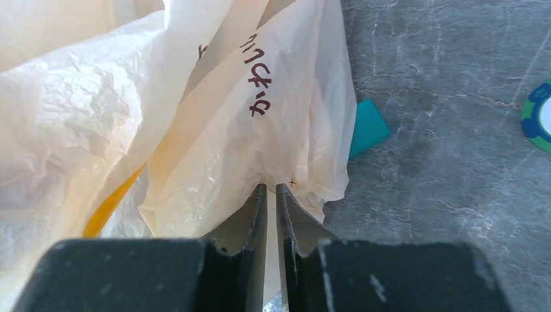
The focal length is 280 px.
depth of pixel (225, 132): 120 millimeters.
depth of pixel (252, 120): 127 millimeters.
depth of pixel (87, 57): 114 millimeters.
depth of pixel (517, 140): 140 millimeters.
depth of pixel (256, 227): 89 millimeters.
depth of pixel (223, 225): 89 millimeters.
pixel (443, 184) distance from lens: 156 millimeters.
